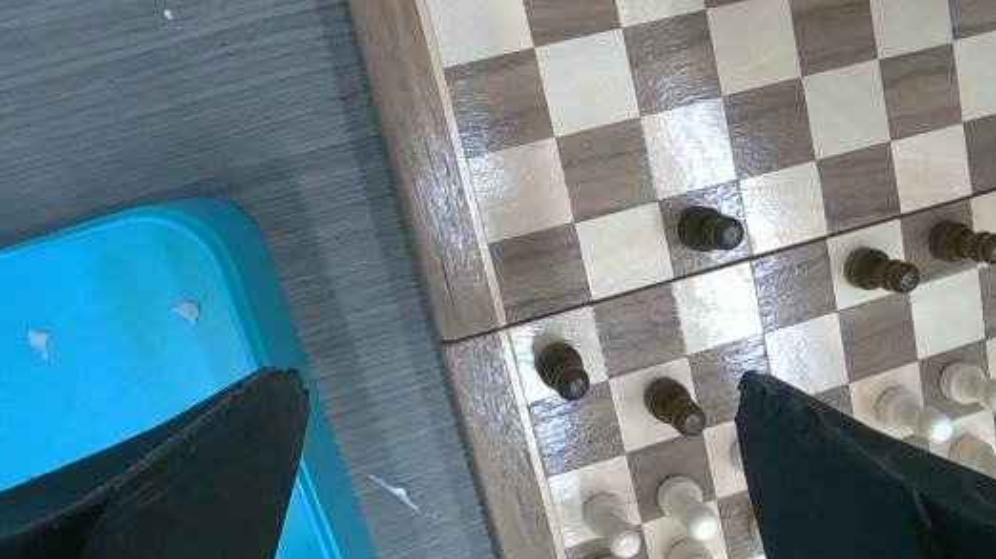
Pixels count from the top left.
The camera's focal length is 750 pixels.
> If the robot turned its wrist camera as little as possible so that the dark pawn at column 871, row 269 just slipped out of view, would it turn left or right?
left
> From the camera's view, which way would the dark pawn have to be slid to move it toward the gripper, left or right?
left
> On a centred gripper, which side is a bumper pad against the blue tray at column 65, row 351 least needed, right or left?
right
